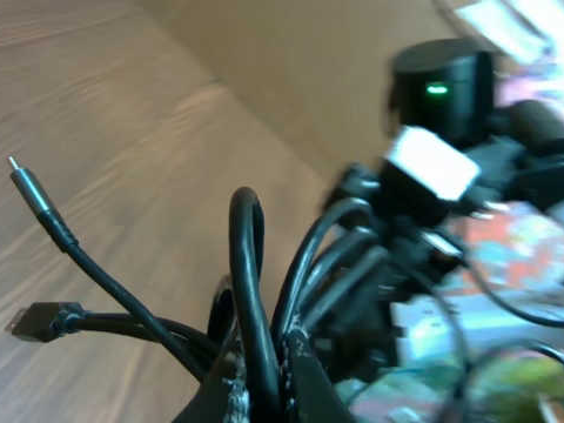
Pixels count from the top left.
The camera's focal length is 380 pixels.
<question>How far is point (x=273, y=155) from where the picture was taken?
[A] 0.882 m [B] 0.103 m [C] 0.431 m [D] 0.210 m</question>
<answer>A</answer>
<question>What is the depth value of point (x=442, y=257)?
[A] 0.488 m [B] 0.134 m [C] 0.256 m [D] 0.070 m</question>
<answer>C</answer>
<question>How far is point (x=295, y=183) from where the picture was taken?
[A] 0.880 m [B] 0.447 m</question>
<answer>A</answer>
<question>Distance from camera: which is greater, point (x=246, y=354) or point (x=417, y=35)?
[A] point (x=246, y=354) [B] point (x=417, y=35)</question>
<answer>B</answer>
<question>Give me the depth of point (x=152, y=85).
[A] 0.460 m [B] 0.705 m [C] 1.081 m</question>
<answer>B</answer>
